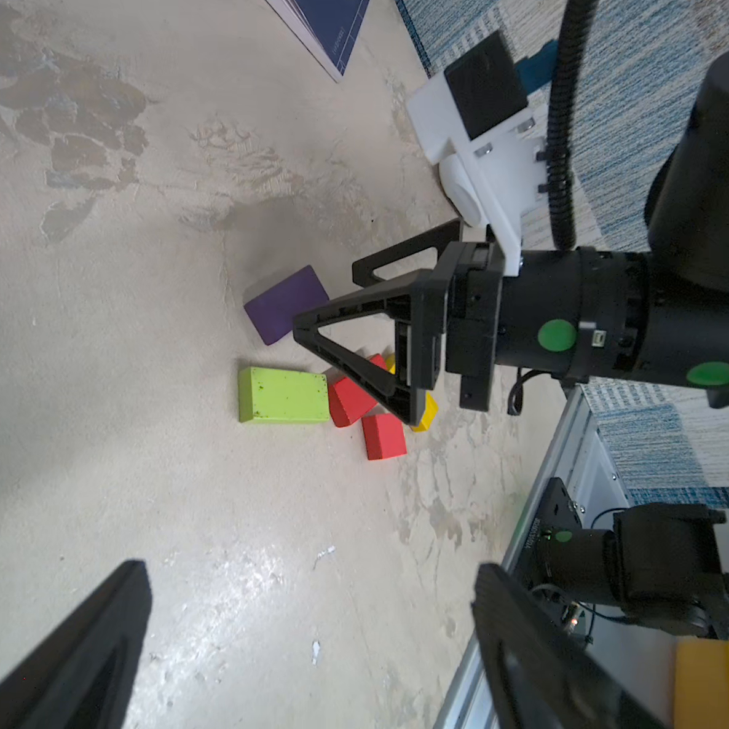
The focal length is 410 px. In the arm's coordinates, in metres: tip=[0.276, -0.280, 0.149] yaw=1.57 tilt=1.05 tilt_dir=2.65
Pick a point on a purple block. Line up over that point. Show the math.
Purple block: at (296, 294)
Spot straight below the gripper: (141, 562)
Error right in the image ≈ 0.073 m
Error up in the image ≈ 0.150 m
Image right, in the arm's axes = (cos(yaw), sin(yaw)) = (cos(1.57), sin(1.57)) = (0.001, 1.000)
Image up, in the arm's axes = (-sin(yaw), cos(yaw)) = (-1.000, 0.001)
Move = error right × image right + error up × image up = 0.073 × (0.001, 1.000) + 0.150 × (-1.000, 0.001) = (-0.150, 0.073) m
New position = tip + move = (0.276, -0.280) + (-0.150, 0.073) = (0.126, -0.207) m
Distance to move = √((-0.150)² + 0.073²) = 0.167 m
Lined up before moving (within 0.02 m)? 0.167 ≥ 0.02, so no
